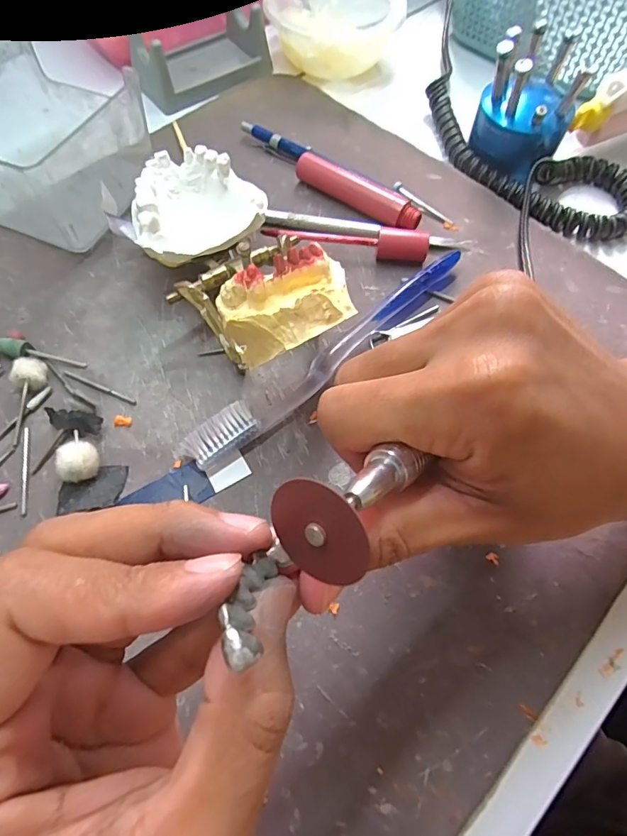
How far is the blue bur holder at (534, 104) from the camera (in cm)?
29.7
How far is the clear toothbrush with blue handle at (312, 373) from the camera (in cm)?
24.8
